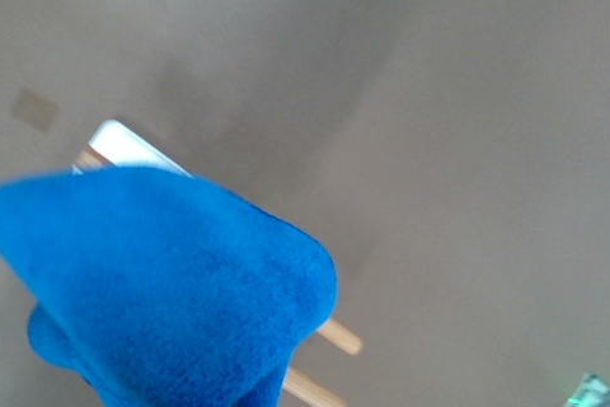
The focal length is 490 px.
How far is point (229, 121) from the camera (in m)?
0.413
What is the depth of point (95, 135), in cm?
38.6
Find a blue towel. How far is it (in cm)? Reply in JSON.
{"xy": [179, 295], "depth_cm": 14.3}
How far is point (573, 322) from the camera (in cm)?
54.8
